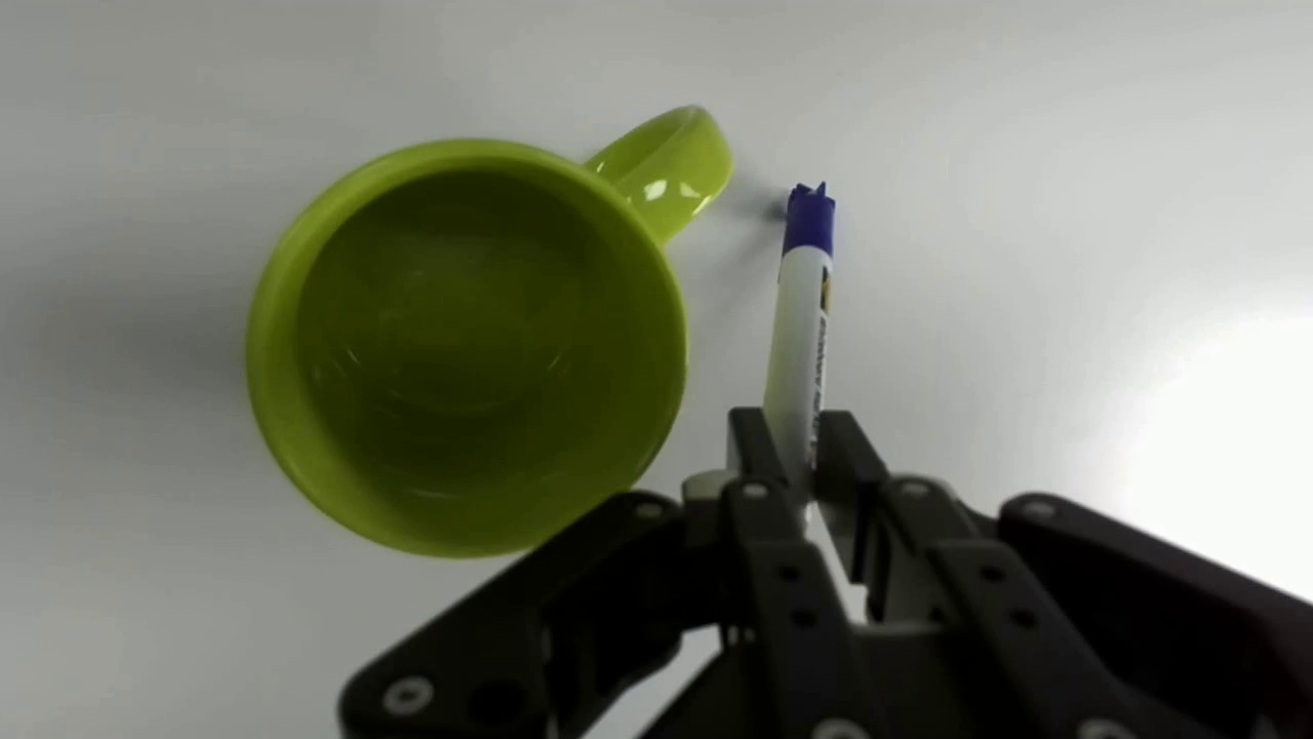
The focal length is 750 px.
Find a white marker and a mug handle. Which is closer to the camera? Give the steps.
White marker: at (799, 328), depth ≈ 18.4 cm
Mug handle: at (672, 169), depth ≈ 16.2 cm
Depths: 16.2 < 18.4
Closer to the camera: mug handle
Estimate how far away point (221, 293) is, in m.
0.21
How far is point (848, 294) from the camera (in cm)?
27.0
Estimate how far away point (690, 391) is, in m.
0.26
